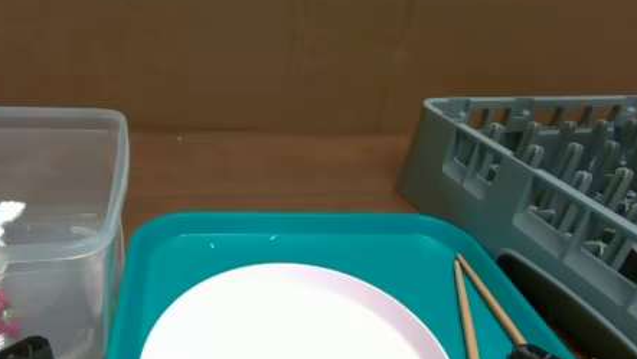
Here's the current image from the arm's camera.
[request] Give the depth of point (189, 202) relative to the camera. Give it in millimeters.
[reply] 451 millimeters
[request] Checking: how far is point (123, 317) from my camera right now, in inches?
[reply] 11.5 inches
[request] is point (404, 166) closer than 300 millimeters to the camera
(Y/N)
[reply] N
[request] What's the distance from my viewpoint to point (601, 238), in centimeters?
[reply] 35.2 centimeters
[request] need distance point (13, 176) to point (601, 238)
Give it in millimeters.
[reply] 447 millimeters
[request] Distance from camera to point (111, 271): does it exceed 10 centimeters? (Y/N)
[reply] Y
